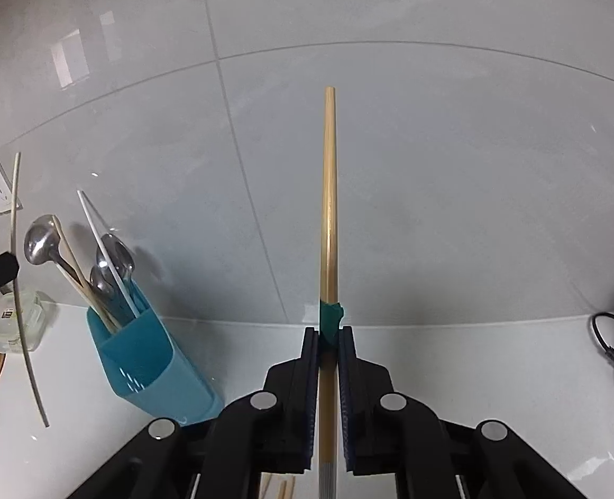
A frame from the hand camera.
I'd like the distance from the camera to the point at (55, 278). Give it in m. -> 0.470
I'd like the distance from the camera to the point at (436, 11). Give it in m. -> 0.166
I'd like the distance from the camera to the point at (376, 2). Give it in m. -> 0.171
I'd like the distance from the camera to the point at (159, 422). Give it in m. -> 0.068
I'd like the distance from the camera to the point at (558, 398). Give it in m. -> 0.287
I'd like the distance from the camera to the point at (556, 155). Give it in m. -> 0.217
